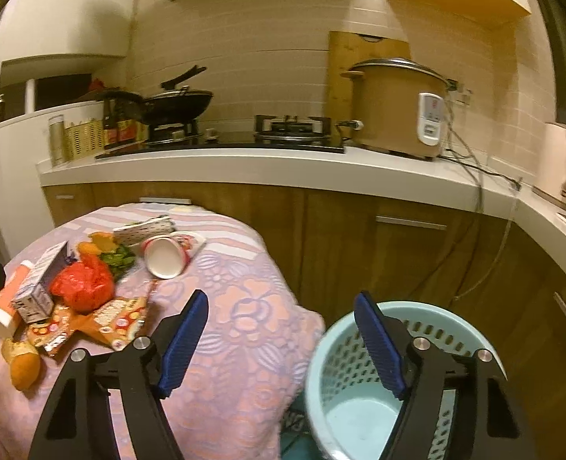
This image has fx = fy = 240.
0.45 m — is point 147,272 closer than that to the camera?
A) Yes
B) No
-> A
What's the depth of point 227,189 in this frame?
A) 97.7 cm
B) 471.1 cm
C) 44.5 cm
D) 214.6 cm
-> C
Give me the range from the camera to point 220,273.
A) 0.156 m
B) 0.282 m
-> B
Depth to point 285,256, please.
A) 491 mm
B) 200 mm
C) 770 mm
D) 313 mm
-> A
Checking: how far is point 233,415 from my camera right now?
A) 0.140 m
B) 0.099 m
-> A
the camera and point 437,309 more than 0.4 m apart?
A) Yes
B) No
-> B
